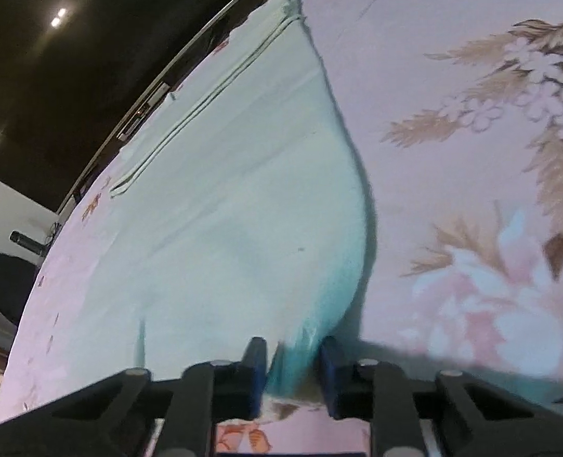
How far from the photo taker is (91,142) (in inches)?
49.46

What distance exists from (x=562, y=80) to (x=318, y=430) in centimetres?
18.9

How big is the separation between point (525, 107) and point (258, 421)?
0.620ft

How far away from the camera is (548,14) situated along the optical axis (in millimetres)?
157

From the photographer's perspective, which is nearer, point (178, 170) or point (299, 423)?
point (299, 423)

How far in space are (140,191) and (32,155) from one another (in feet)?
3.684

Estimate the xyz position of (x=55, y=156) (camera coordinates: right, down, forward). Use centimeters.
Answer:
(-84.7, -28.3, 127.6)

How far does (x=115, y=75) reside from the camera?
42.73 inches

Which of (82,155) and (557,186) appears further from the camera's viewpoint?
(82,155)

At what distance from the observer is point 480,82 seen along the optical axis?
0.172 meters

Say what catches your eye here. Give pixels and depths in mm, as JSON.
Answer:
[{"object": "dark television screen", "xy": [57, 59], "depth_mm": 1008}]

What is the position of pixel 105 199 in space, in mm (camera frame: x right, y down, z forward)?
(-301, -54, 621)

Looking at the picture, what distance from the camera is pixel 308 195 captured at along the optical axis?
220 millimetres

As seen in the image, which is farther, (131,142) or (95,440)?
(131,142)

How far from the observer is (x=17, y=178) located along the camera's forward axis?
4.330ft

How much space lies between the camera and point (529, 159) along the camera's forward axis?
13.4 centimetres

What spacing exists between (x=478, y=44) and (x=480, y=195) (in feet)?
0.351

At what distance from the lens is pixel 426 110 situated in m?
0.190
